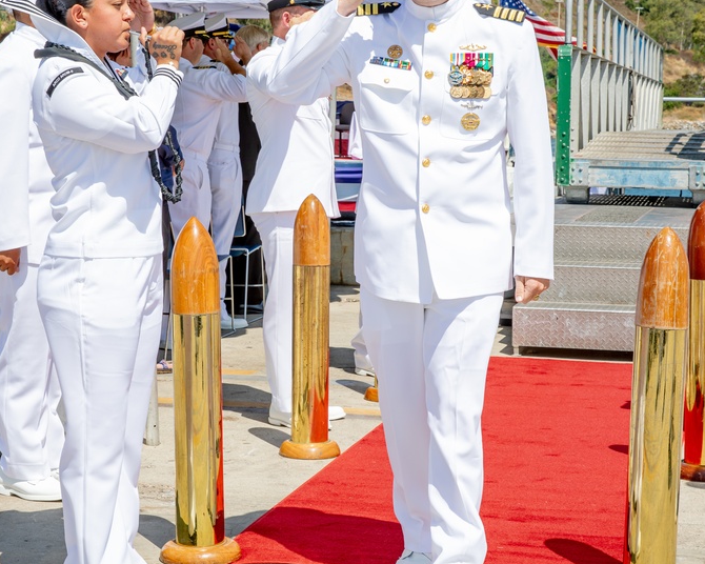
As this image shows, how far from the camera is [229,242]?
397 inches

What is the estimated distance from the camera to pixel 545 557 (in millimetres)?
4585

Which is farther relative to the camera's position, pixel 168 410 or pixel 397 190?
pixel 168 410

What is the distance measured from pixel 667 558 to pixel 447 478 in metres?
0.82

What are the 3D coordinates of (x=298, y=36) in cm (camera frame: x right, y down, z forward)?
(-18, -80, 403)

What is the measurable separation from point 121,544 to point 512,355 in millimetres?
5112

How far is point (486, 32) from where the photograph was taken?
4.01m

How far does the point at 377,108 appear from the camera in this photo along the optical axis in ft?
13.4

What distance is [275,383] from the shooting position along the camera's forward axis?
670 centimetres

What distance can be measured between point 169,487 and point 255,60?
1931mm

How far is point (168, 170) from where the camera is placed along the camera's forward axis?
14.6ft

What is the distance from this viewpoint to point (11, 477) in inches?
214

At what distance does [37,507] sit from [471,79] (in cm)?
269

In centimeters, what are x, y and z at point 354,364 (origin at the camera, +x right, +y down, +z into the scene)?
(1, 56, 851)

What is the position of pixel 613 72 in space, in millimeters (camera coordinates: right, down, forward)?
(2850, -2288, 13457)

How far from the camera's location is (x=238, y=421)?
6866 millimetres

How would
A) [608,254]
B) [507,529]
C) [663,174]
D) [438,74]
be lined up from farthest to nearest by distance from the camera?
1. [663,174]
2. [608,254]
3. [507,529]
4. [438,74]

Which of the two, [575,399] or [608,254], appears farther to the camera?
[608,254]

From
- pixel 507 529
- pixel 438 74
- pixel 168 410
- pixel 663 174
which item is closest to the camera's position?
pixel 438 74

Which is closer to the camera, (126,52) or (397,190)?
(397,190)

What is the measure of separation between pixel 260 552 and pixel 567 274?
15.3ft

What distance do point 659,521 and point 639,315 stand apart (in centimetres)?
69

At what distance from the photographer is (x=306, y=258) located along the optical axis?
5.92 m
